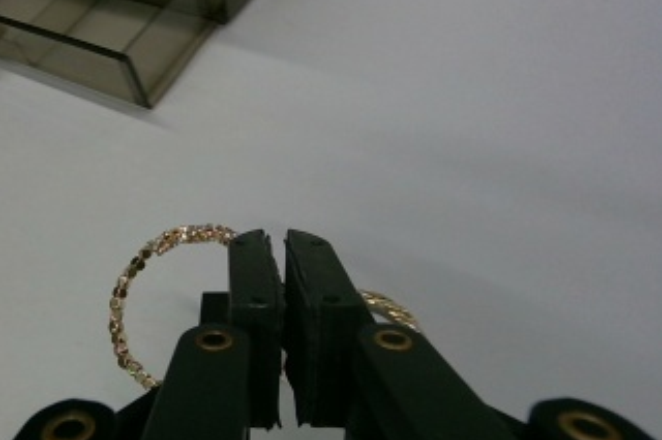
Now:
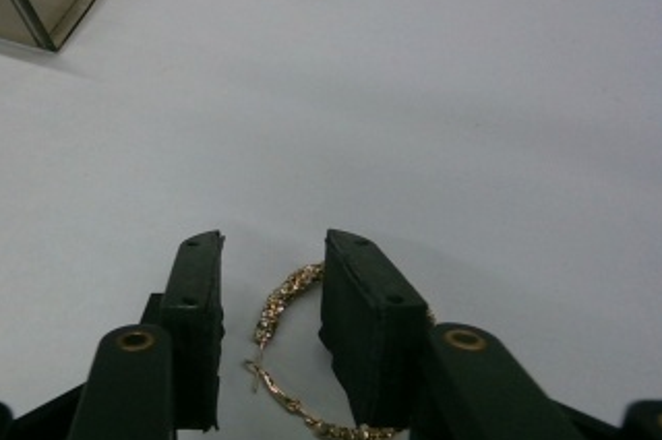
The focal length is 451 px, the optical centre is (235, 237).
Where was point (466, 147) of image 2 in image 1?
[476, 210]
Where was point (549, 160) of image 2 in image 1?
[546, 225]
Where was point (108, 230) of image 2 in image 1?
[182, 253]
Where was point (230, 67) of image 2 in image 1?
[287, 129]
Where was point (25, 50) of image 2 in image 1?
[127, 106]
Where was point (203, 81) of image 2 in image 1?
[264, 140]
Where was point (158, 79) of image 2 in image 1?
[228, 136]
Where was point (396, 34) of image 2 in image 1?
[427, 110]
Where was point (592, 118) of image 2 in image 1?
[589, 193]
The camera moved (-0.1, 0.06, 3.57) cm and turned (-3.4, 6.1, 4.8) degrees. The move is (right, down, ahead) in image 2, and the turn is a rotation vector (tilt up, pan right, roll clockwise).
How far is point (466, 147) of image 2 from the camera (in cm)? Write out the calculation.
Same point in image 1: (476, 210)
Lens distortion: small
Without the rotation = (476, 210) rotated by (3.4, -6.1, -4.8) degrees = (415, 168)
Shift in x = 415 - 466 = -51 px
Pixels from centre = 415 - 235 = 180 px
Depth = (focal length × move right - pixels from centre × move ahead) / shift = (451 × (-0.1) - 180 × 3.57) / (-51) = (-45.1 - 642.6) / (-51) = -687.7 / (-51) = 13.5 cm
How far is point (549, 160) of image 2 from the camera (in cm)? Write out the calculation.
Same point in image 1: (546, 225)
Lens distortion: small
Without the rotation = (546, 225) rotated by (3.4, -6.1, -4.8) degrees = (478, 177)
Shift in x = 478 - 549 = -71 px
Pixels from centre = 478 - 235 = 243 px
Depth = (focal length × move right - pixels from centre × move ahead) / shift = (451 × (-0.1) - 243 × 3.57) / (-71) = (-45.1 - 867.51) / (-71) = -912.61 / (-71) = 12.9 cm
